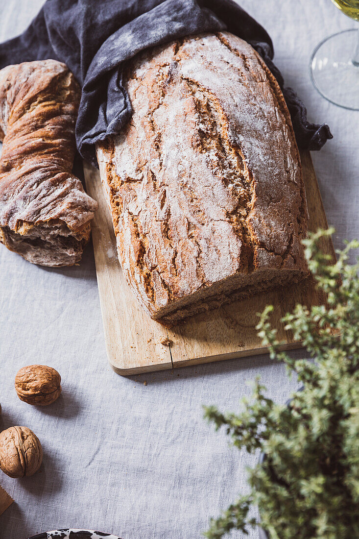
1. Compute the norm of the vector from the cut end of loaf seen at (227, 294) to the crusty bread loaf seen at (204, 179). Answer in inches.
About 4.1 in
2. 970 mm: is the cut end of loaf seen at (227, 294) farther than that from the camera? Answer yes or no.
No
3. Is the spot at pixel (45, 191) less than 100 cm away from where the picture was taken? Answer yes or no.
Yes
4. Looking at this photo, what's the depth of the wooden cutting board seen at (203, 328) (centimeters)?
About 63.5 cm
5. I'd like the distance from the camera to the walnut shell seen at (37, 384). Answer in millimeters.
About 611 mm
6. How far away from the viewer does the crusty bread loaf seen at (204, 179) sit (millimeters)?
About 599 mm
